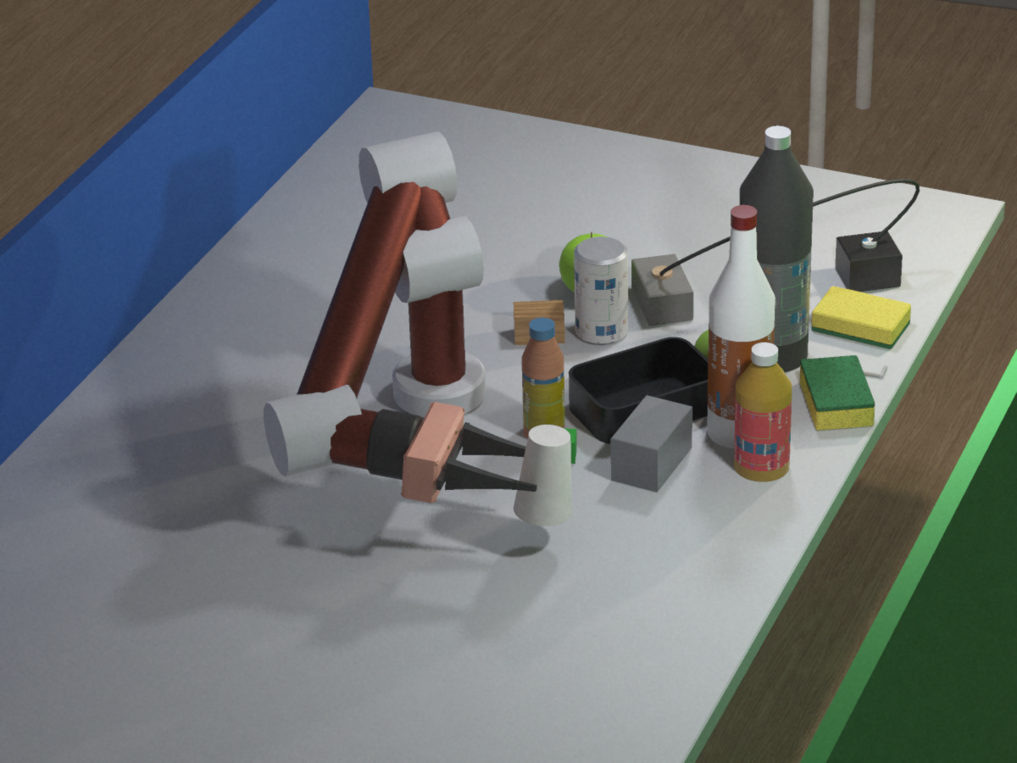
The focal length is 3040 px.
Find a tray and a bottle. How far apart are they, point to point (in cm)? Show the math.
Tray: at (636, 378), depth ≈ 370.5 cm
Bottle: at (542, 377), depth ≈ 355.1 cm
Gap in the image plane ≈ 11.5 cm
Depth gap = 370.5 − 355.1 = 15.4 cm
Straight-line distance = √(gap in the image plane² + depth gap²) = √(11.5² + 15.4²) = 19.2 cm
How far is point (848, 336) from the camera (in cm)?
377.4
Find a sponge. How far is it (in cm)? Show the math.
Pixel: (836, 392)
Edges: (804, 395), (870, 389)
Size in pixels = √((870 − 804)² + (395 − 389)²) = 66 px
Actual size ≈ 7.8 cm
Depth = focal length × actual size ÷ size in pixels = 3040 × 7.8 ÷ 66 = 359.3 cm
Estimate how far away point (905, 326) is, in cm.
378.9
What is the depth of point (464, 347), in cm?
366.2
